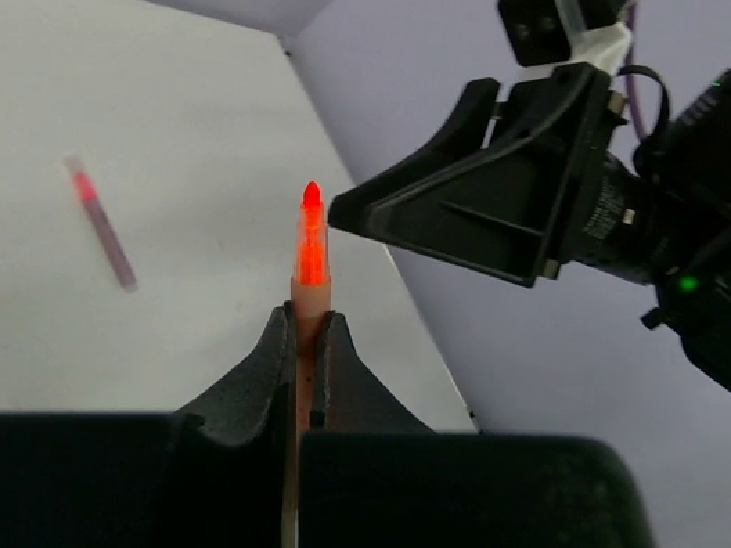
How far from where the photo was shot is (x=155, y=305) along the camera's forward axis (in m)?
0.436

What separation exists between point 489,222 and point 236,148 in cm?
42.7

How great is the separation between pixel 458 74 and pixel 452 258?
22.24 inches

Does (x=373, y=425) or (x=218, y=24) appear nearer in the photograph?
(x=373, y=425)

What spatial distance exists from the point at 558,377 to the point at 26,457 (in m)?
0.778

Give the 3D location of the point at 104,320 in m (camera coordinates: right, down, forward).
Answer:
(-0.195, 0.035, 0.396)

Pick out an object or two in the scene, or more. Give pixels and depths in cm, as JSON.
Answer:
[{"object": "orange pen", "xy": [309, 255], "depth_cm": 13.7}]

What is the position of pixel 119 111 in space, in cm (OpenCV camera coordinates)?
(-22.9, -15.2, 48.7)

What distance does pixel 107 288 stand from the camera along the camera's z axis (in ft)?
1.338

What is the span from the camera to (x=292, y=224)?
0.625 metres

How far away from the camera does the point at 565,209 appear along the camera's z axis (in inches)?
9.90

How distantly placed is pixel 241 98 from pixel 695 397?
657mm

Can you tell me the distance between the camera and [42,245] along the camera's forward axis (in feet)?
1.247

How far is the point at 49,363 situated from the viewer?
0.352 meters

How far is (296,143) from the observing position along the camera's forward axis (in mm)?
703

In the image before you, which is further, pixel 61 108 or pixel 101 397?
pixel 61 108

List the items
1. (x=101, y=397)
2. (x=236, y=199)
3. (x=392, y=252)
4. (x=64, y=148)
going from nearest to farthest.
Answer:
(x=101, y=397) → (x=64, y=148) → (x=236, y=199) → (x=392, y=252)

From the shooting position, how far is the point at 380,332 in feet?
2.206
